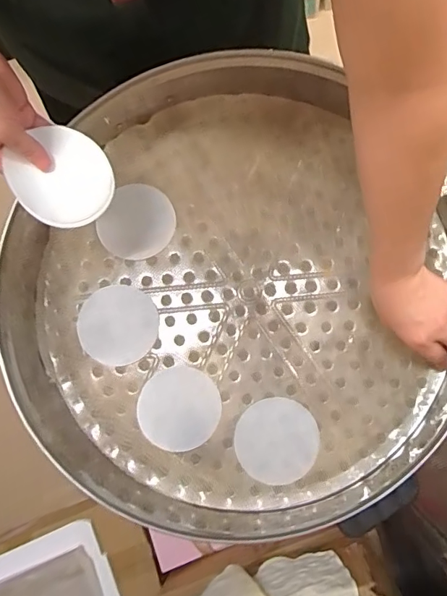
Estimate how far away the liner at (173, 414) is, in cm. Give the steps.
Endpoints: (180, 364), (180, 453)
True span ≈ 10.1 cm
Apparent span = 453 - 364 = 89 px
Focal length ≈ 450 px
Depth = focal length · true span / apparent span = 450 · 10.1 / 89 = 51.1 cm
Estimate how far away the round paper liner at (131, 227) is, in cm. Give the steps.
Endpoints: (95, 222), (176, 222)
True span ≈ 10.0 cm
Apparent span = 176 - 95 = 81 px
Depth = focal length · true span / apparent span = 450 · 10.0 / 81 = 55.6 cm
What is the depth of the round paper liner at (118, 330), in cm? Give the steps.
Endpoints: (76, 325), (159, 325)
True span ≈ 10.0 cm
Apparent span = 159 - 76 = 83 px
Depth = focal length · true span / apparent span = 450 · 10.0 / 83 = 54.2 cm
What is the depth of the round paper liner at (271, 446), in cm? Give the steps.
Endpoints: (276, 397), (276, 486)
True span ≈ 10.2 cm
Apparent span = 486 - 397 = 89 px
Depth = focal length · true span / apparent span = 450 · 10.2 / 89 = 51.6 cm
